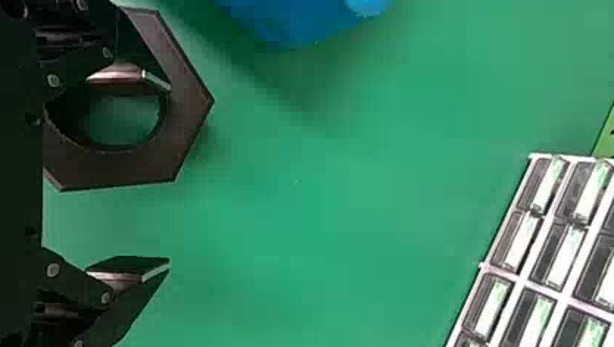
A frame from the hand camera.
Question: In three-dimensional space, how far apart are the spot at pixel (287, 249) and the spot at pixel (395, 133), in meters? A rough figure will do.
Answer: 0.15 meters

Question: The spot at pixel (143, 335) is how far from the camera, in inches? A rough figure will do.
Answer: 9 inches

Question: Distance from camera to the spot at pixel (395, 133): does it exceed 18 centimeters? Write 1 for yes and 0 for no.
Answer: 1

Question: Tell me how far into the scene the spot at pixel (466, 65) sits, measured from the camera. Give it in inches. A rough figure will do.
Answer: 13 inches

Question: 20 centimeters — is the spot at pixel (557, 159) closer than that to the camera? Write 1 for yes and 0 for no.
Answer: 0

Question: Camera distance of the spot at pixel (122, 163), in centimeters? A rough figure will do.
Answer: 18 centimeters

